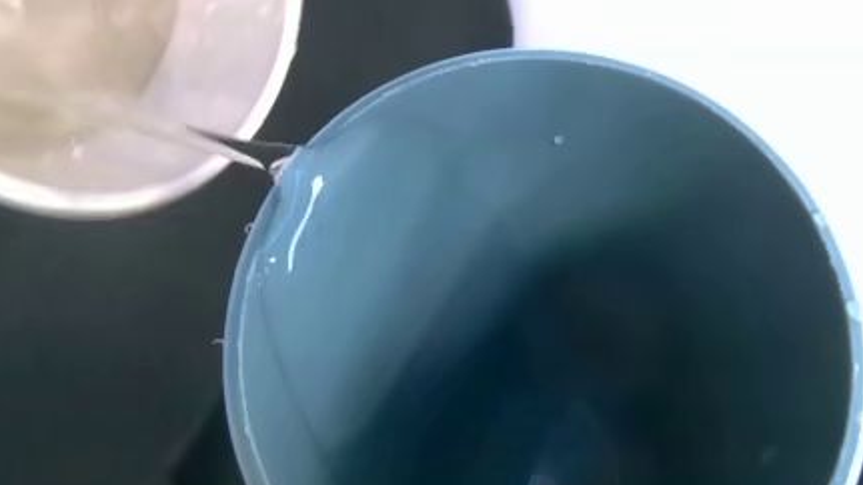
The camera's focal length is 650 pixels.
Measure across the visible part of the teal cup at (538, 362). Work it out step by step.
True size ≈ 6.9 cm
Edges: (225, 362), (861, 362)
Apparent size = 861 − 225 = 636 px
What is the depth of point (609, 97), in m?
0.085
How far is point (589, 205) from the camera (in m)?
0.102
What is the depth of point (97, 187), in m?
0.107
